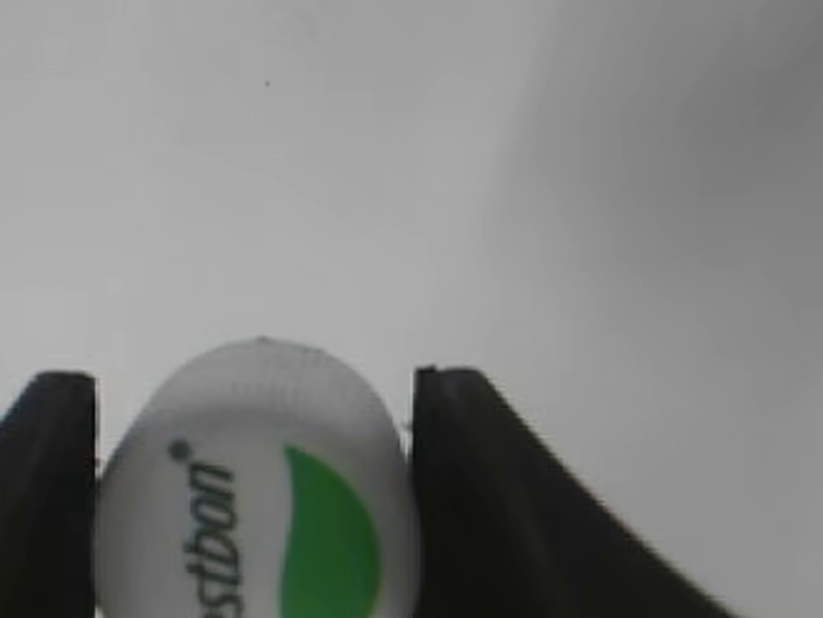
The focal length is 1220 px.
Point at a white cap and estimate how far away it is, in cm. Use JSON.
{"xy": [253, 526], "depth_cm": 10.4}
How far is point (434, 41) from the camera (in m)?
0.166
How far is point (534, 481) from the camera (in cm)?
9.4
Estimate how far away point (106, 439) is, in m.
0.182
